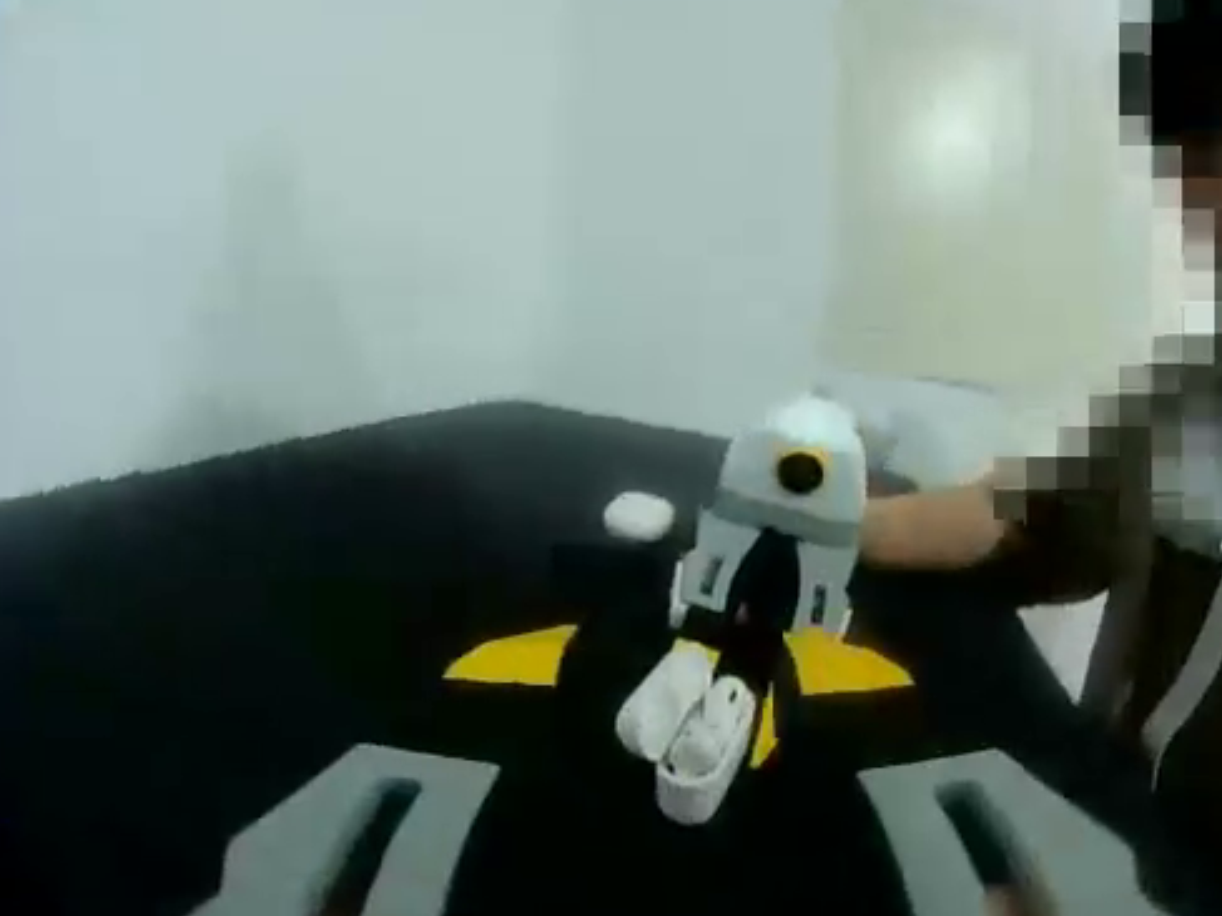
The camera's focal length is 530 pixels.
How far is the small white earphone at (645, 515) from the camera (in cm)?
40.9
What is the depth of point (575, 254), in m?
0.876
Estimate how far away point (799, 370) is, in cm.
82.0
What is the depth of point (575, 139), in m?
0.852
